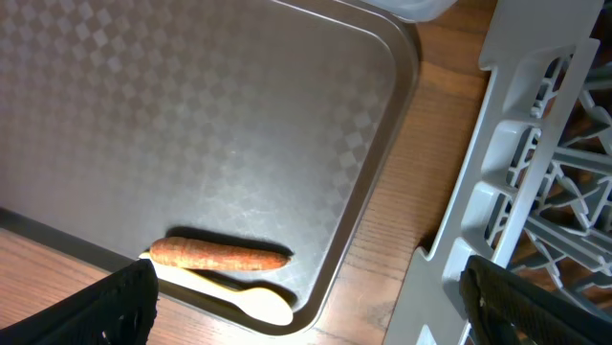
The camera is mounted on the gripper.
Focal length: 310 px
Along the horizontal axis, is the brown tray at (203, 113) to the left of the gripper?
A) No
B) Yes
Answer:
B) Yes
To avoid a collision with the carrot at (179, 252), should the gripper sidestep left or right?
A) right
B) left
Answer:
A) right
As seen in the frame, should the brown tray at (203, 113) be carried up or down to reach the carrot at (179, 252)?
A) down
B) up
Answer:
A) down
